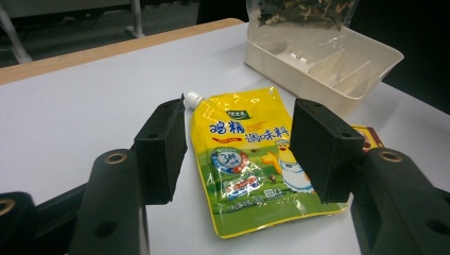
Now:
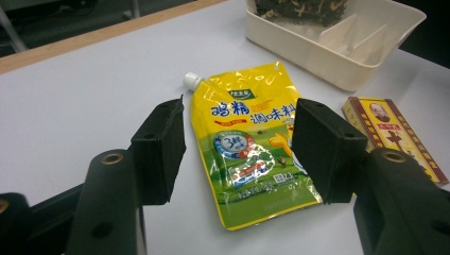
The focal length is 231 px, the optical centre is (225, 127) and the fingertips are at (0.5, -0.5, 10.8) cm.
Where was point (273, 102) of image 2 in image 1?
[266, 123]
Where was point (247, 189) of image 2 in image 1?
[240, 202]
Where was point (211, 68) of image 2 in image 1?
[211, 89]
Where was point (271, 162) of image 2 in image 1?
[262, 178]
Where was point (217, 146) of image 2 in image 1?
[213, 160]
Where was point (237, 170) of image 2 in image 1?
[231, 184]
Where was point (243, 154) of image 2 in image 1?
[237, 170]
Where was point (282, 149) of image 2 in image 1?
[273, 167]
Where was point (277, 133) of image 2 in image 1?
[269, 152]
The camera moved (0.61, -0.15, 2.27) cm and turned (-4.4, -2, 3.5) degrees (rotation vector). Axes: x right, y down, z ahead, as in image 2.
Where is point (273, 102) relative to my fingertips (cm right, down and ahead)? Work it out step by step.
Match in image 1: (266, 123)
Lens distortion: small
Corrected for the turn = (266, 123) rotated by (4.4, 2, -3.5) degrees = (274, 102)
Disparity in x = 274 - 273 = 1 px, too small to triangulate
Depth by eye ≈ 28.9 cm
Right of the camera = (x - centre x) × depth / focal length = (273 - 225) × 28.9 / 231 = 6.0 cm
Down from the camera = (y - centre y) × depth / focal length = (102 - 127) × 28.9 / 231 = -3.1 cm
From the fingertips = (right, down, depth) - fingertips = (6.0, -3.1, 28.9) - (0.5, -0.5, 10.8) = (5.5, -2.6, 18.1) cm
Is that point where the fingertips would close? no
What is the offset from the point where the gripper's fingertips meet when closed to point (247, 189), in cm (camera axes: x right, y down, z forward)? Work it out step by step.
Match in image 1: (240, 202)
Lens distortion: small
Corrected for the turn = (240, 202) rotated by (4.4, 2, -3.5) degrees = (252, 182)
Disparity in y = 182 - 189 = -7 px, too small to triangulate
Depth by eye ≈ 20.1 cm
Right of the camera = (x - centre x) × depth / focal length = (247 - 225) × 20.1 / 231 = 1.9 cm
Down from the camera = (y - centre y) × depth / focal length = (189 - 127) × 20.1 / 231 = 5.4 cm
From the fingertips = (right, down, depth) - fingertips = (1.9, 5.4, 20.1) - (0.5, -0.5, 10.8) = (1.4, 5.9, 9.3) cm
Is that point where the fingertips would close? no
